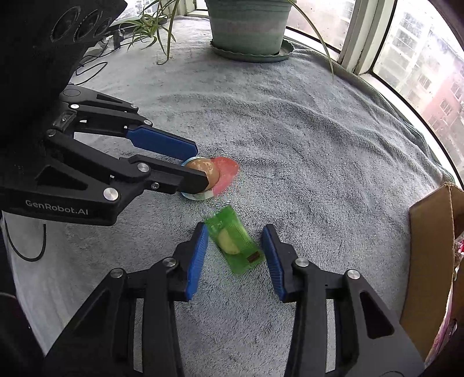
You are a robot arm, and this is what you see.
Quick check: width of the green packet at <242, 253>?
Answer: around 0.9 in
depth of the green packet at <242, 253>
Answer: around 4.5 in
